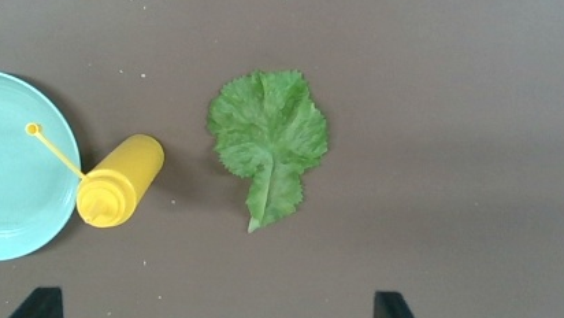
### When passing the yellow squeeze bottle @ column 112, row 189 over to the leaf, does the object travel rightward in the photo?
yes

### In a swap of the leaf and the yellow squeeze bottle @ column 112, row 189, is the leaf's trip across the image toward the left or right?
left

